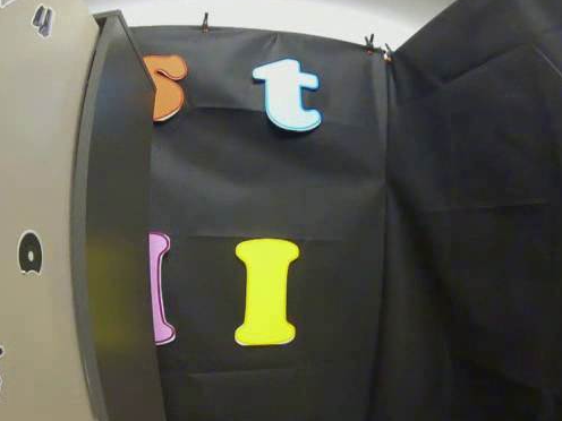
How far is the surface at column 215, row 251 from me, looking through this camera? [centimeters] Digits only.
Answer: 82.9
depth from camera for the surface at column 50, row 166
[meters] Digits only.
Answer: 0.294
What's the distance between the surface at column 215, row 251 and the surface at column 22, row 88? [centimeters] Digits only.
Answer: 64.6
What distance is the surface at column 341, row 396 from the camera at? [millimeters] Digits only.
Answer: 847
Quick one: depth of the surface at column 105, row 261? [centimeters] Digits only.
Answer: 39.7
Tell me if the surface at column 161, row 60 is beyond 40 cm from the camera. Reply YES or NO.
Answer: YES
